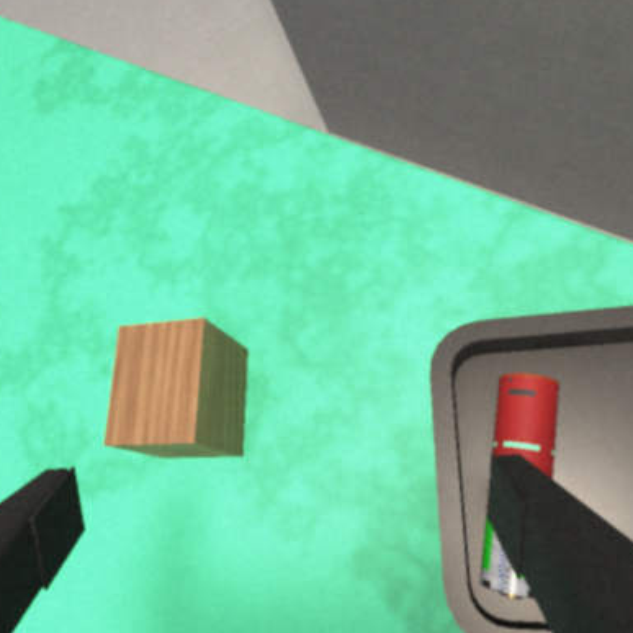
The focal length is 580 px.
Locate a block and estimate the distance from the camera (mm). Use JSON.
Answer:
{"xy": [177, 391], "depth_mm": 195}

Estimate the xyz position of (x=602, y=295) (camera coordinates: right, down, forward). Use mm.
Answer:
(100, -7, 204)

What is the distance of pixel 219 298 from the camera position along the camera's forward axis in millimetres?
250

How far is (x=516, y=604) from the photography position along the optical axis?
0.177 meters

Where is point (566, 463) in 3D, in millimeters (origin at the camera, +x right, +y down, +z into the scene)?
(80, 47, 186)

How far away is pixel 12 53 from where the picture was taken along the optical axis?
0.354 meters

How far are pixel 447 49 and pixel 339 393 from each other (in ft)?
2.099

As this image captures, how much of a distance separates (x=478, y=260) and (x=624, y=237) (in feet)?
2.543

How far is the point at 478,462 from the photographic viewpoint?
194mm

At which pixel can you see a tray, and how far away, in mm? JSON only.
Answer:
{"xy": [617, 448], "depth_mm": 184}

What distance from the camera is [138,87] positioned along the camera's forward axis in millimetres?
310

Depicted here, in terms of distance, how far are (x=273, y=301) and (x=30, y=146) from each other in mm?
184

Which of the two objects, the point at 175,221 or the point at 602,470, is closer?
the point at 602,470

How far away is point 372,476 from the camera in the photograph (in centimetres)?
20.5

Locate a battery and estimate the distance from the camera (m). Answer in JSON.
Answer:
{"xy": [525, 437], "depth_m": 0.175}

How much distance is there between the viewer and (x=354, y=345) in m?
0.224

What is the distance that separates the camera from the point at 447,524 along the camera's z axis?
17.4cm

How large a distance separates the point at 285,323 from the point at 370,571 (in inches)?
3.90
